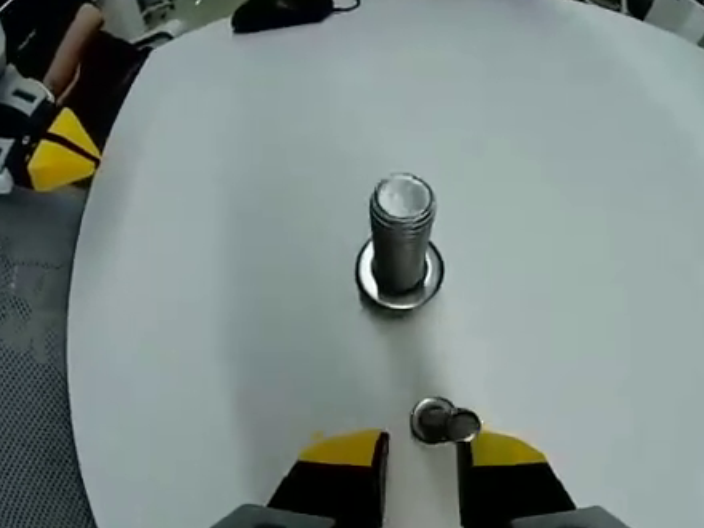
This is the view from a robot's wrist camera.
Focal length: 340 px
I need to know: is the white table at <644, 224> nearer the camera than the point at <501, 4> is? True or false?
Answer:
true
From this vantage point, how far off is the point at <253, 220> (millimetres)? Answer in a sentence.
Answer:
From where the picture was taken, the point at <253, 220> is about 178 mm away.
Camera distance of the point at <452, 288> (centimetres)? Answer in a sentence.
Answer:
Looking through the camera, the point at <452, 288> is about 15.0 cm away.
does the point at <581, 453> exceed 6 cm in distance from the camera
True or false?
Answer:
true
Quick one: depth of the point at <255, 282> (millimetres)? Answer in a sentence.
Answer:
Along the camera's viewing axis, the point at <255, 282> is 162 mm out.
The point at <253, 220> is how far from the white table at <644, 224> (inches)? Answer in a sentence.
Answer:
The vector from the white table at <644, 224> to the point at <253, 220> has a length of 9.3 in.
